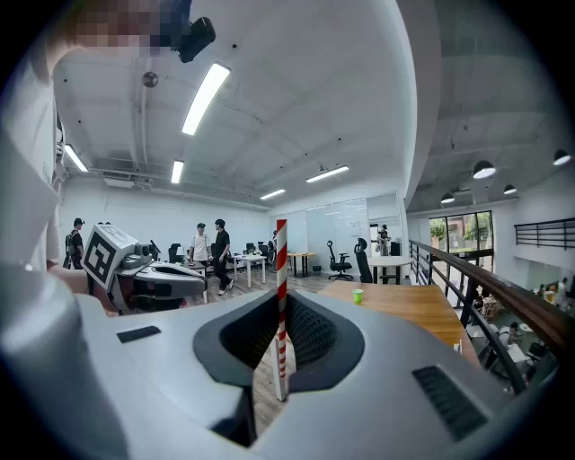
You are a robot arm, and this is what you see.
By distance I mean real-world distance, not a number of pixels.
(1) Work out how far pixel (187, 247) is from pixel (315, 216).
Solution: 473.3 cm
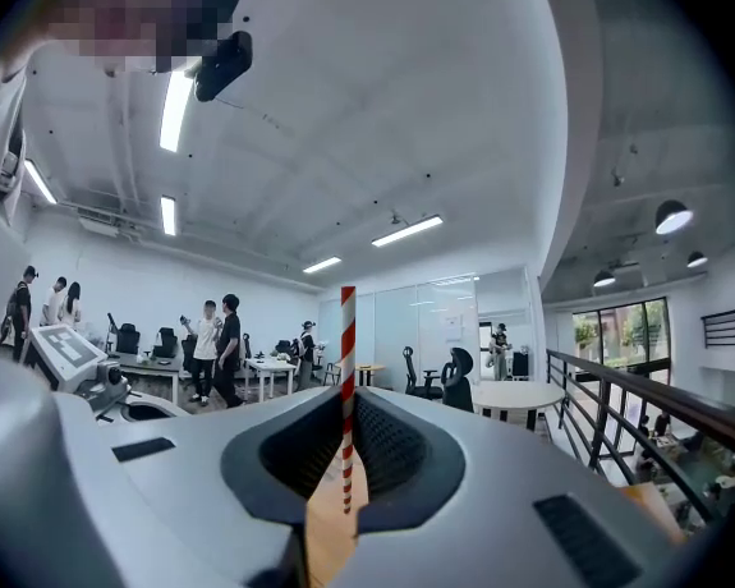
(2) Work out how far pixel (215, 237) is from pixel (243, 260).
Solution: 89.7 cm
